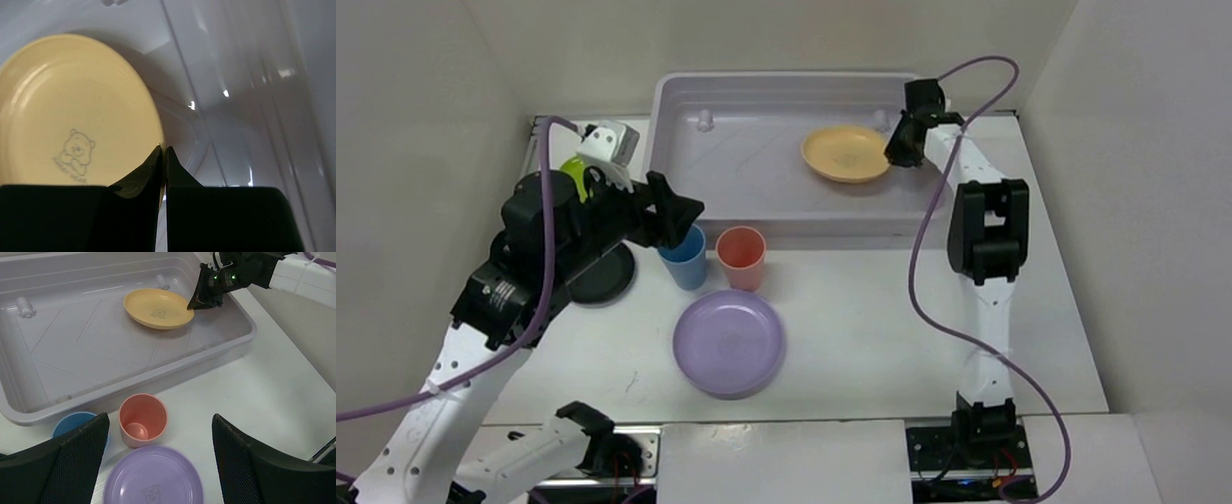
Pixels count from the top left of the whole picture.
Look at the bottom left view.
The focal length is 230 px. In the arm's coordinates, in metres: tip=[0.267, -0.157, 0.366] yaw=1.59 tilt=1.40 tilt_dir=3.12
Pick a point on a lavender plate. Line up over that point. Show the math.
Lavender plate: at (153, 490)
Going straight down, the gripper lands at: (121, 482)
Error right in the picture ≈ 0.064 m
Error up in the picture ≈ -0.010 m
Picture right, in the arm's axes = (cos(yaw), sin(yaw)) = (cos(1.59), sin(1.59)) = (-0.019, 1.000)
Picture up, in the arm's axes = (-sin(yaw), cos(yaw)) = (-1.000, -0.019)
Move = error right · picture right + error up · picture up = 0.064 · (-0.019, 1.000) + (-0.010) · (-1.000, -0.019) = (0.009, 0.064) m
New position = tip + move = (0.267, -0.157) + (0.009, 0.064) = (0.276, -0.093) m
Distance to move = √(0.009² + 0.064²) = 0.065 m
Lined up before moving (within 0.02 m)? 0.065 ≥ 0.02, so no
